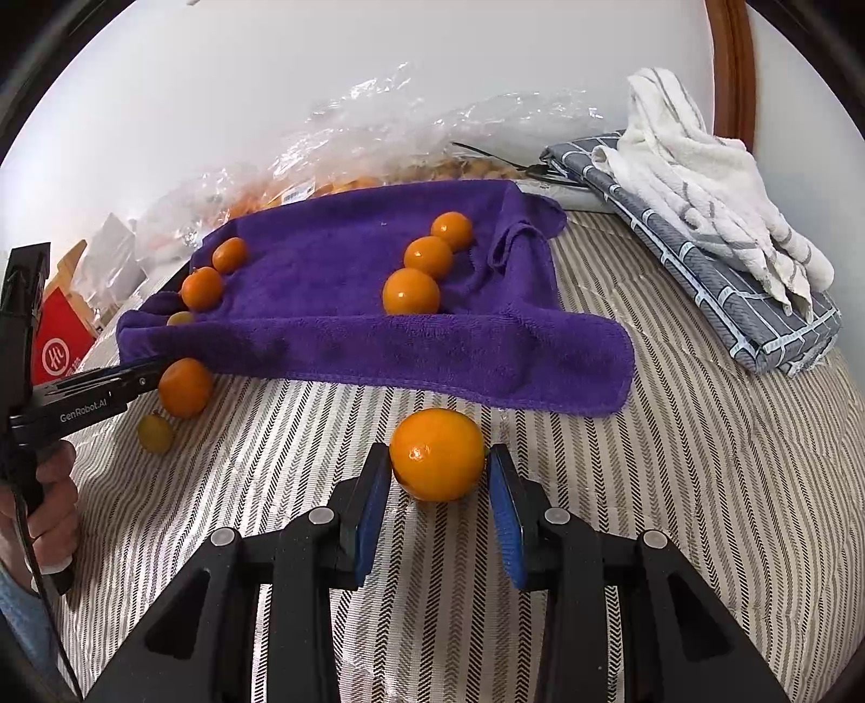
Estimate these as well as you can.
Compared to 0.79 inches, is the small orange fruit at (437, 453) wider? (yes/no) Answer: yes
Compare the depth of the small orange fruit at (437, 453) and the large orange; which is closer to the camera? Answer: That's the small orange fruit.
Distance of the small yellow-green fruit at (155, 431) from the lens? Round it. Answer: Roughly 6 inches.
